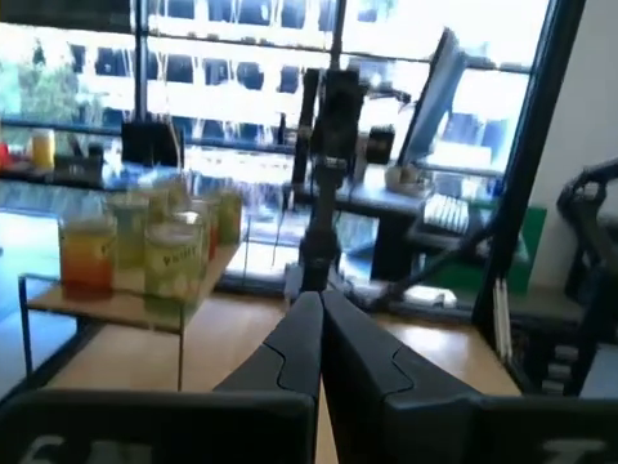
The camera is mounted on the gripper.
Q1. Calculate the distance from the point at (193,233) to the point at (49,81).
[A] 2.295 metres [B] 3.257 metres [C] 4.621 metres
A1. [B] 3.257 metres

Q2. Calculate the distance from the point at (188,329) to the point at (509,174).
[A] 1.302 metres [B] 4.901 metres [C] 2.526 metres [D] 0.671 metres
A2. [D] 0.671 metres

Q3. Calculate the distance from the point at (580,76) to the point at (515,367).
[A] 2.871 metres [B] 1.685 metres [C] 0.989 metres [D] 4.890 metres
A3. [A] 2.871 metres

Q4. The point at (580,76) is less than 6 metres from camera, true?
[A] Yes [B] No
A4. [A] Yes

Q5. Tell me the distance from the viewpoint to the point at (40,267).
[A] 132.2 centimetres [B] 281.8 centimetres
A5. [B] 281.8 centimetres

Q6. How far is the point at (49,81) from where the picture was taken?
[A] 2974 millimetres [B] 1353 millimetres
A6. [A] 2974 millimetres

